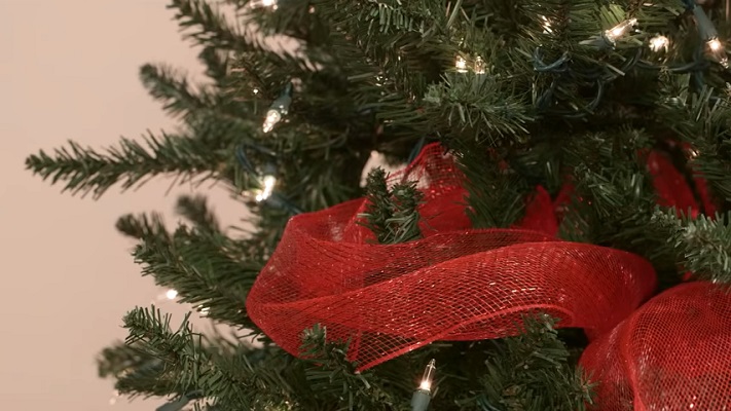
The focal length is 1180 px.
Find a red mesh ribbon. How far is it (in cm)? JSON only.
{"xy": [438, 274], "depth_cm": 81.4}
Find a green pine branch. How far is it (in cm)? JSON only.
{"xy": [131, 163], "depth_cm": 102.2}
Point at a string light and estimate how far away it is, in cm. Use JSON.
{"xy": [278, 109], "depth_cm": 94.5}
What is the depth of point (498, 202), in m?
0.908
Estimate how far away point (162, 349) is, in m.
0.800
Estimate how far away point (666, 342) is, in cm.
79.7
